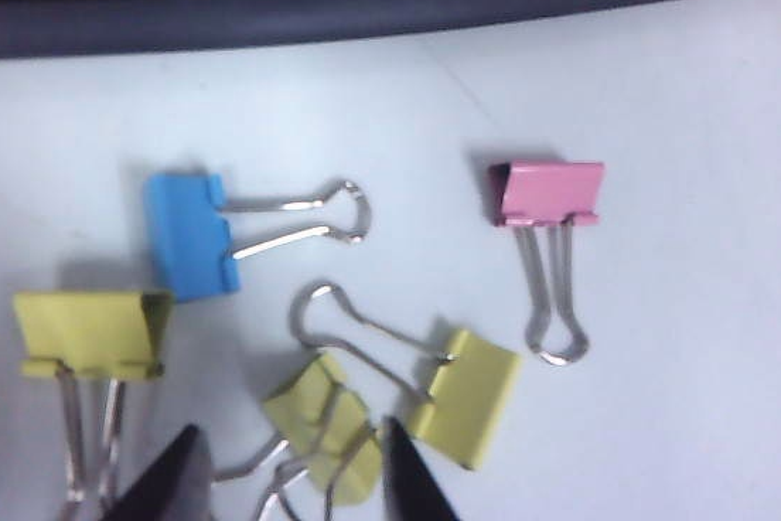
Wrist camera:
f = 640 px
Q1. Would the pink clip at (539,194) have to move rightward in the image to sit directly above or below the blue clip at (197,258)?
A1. no

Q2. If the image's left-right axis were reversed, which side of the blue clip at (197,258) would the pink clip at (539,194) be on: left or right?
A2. left

